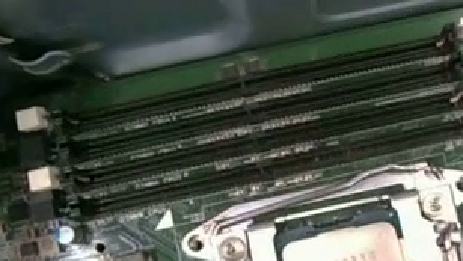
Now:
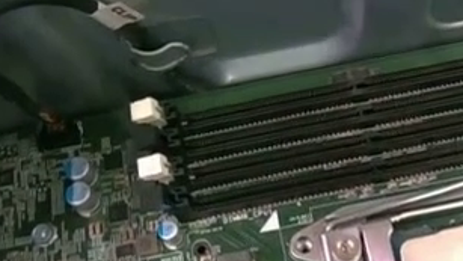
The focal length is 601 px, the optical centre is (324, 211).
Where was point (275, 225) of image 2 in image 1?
[169, 223]
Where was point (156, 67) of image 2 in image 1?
[38, 71]
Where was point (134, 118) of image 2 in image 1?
[21, 128]
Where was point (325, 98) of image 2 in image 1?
[214, 95]
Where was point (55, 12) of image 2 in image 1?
out of view
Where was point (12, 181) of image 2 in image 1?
out of view
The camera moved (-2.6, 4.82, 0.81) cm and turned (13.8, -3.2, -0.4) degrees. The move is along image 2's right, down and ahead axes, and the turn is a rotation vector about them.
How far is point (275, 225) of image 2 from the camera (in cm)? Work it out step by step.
Match in image 1: (169, 223)
Lens distortion: small
Corrected for the turn = (169, 223) rotated by (-13.8, 3.2, 0.4) degrees = (199, 369)
Disparity in y = 369 − 225 = 144 px
Pixels from centre = 369 − 211 = 158 px
Depth = (focal length × move down − pixels from centre × move ahead) ÷ disparity = (601 × 4.82 − 158 × 0.81) ÷ 144 = (2896.82 − 127.98) ÷ 144 = 2768.84 ÷ 144 = 19.2 cm
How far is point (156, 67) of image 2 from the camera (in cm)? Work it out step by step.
Match in image 1: (38, 71)
Lens distortion: small
Corrected for the turn = (38, 71) rotated by (-13.8, 3.2, 0.4) degrees = (85, 218)
Disparity in y = 218 − 67 = 151 px
Pixels from centre = 218 − 211 = 7 px
Depth = (focal length × move down − pixels from centre × move ahead) ÷ disparity = (601 × 4.82 − 7 × 0.81) ÷ 151 = (2896.82 − 5.67) ÷ 151 = 2891.15 ÷ 151 = 19.1 cm
